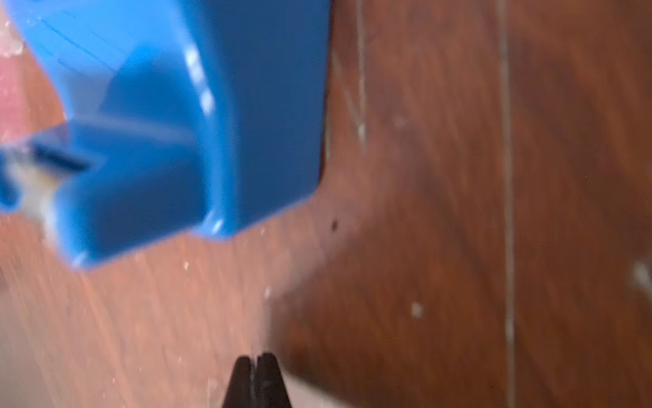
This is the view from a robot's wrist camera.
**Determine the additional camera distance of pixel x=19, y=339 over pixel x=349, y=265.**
About 18.7 cm

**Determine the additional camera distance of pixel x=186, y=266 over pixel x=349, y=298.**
About 2.8 cm

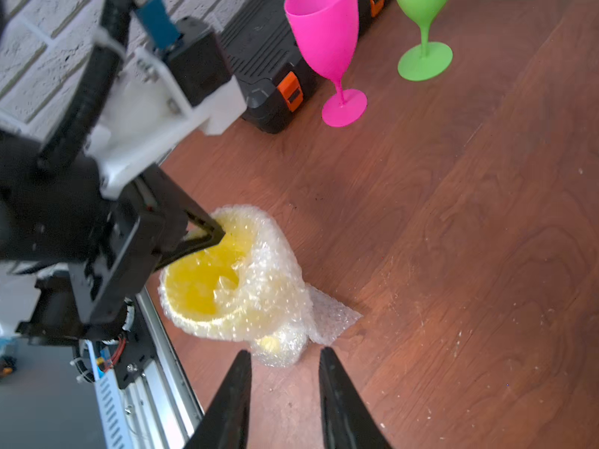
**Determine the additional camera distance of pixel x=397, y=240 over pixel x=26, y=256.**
About 18.8 cm

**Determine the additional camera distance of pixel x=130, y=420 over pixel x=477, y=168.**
About 5.6 cm

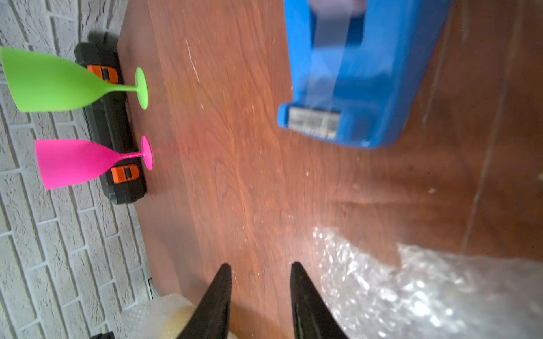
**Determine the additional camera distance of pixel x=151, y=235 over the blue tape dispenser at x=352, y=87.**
About 51.5 cm

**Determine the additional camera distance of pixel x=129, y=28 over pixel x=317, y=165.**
About 23.5 cm

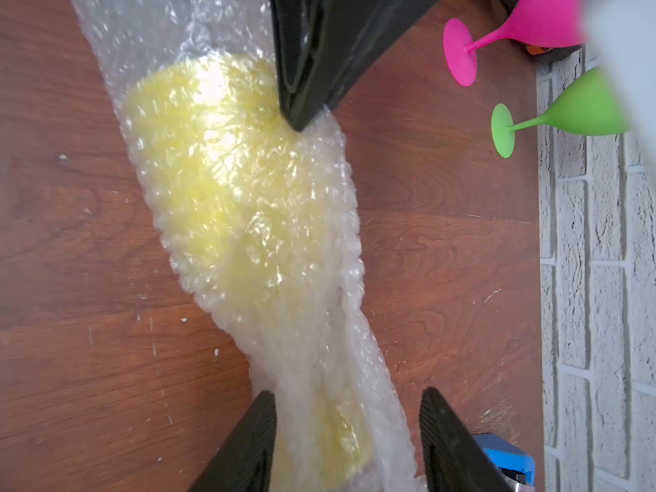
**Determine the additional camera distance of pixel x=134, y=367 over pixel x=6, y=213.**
About 2.4 cm

